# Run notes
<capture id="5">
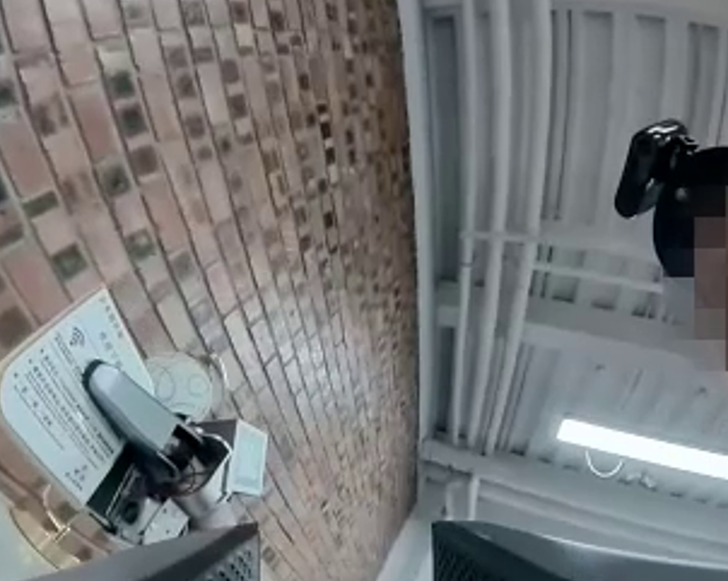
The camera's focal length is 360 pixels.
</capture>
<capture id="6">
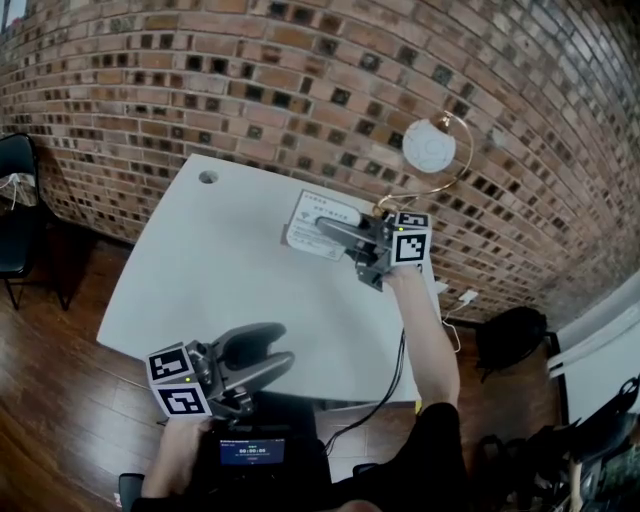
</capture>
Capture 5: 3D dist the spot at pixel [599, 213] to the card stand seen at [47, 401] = 2.02 m
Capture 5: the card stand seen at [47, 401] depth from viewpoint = 0.19 m
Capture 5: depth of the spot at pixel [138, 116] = 0.52 m
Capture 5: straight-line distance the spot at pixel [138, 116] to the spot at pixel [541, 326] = 1.92 m
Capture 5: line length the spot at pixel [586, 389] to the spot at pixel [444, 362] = 0.92 m
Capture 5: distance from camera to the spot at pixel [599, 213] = 1.62 m
